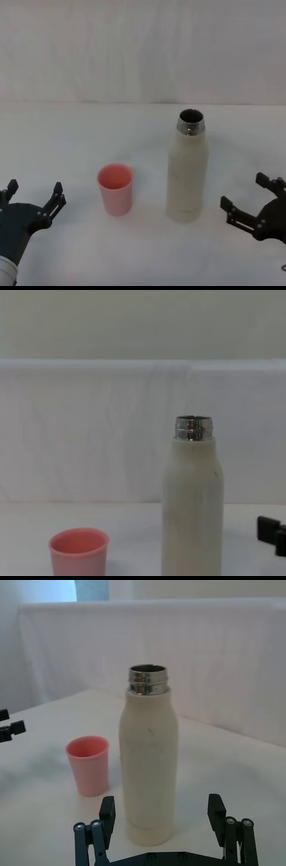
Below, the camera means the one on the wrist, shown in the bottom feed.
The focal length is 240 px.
- how long is the cup lid @ (88, 764) actually, not in the image
A. 3.9 inches
B. 6.1 inches
- A. 3.9 inches
- Please work out how wide the cup lid @ (88, 764) is.
A. 8.5 inches
B. 2.2 inches
C. 3.4 inches
D. 5.4 inches
- B. 2.2 inches
